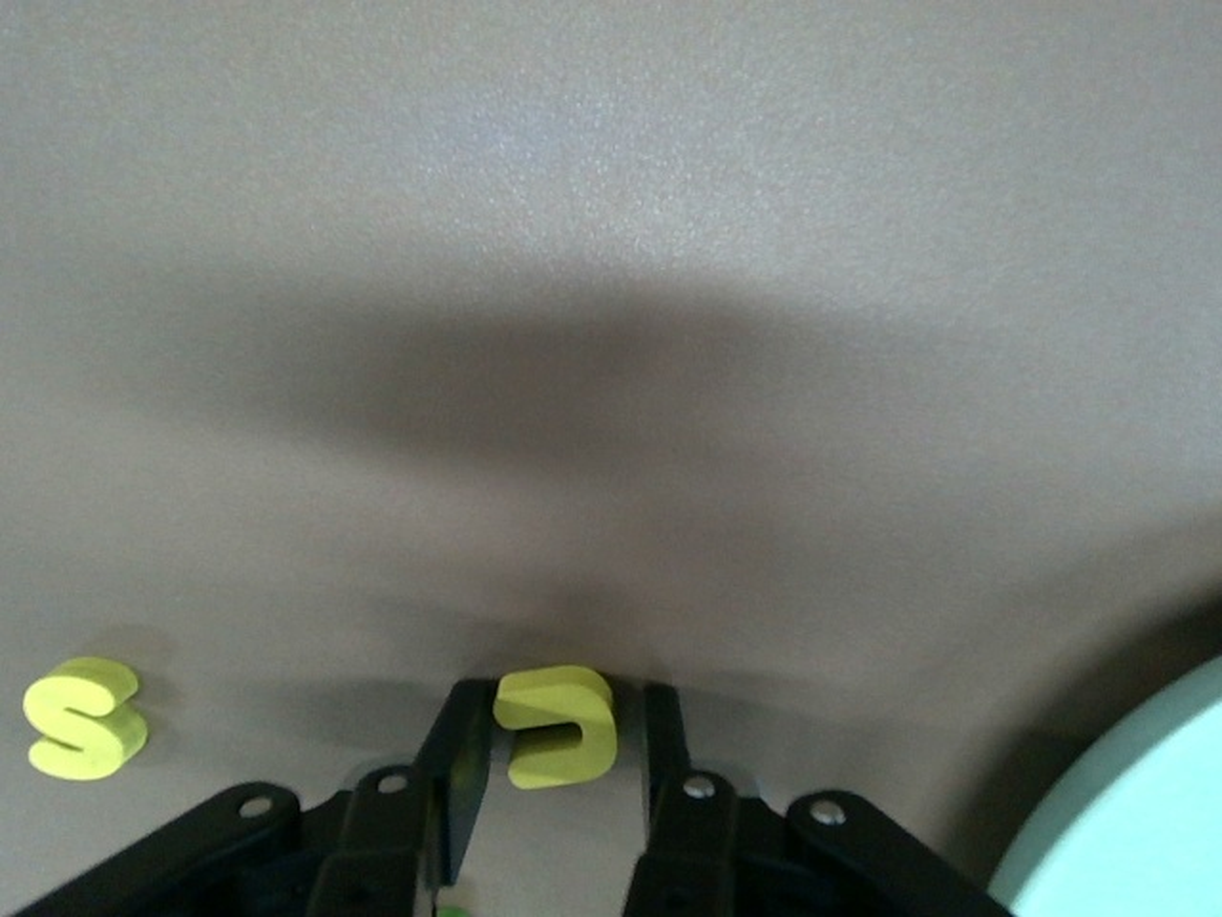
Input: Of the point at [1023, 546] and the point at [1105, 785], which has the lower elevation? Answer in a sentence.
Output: It's the point at [1023, 546].
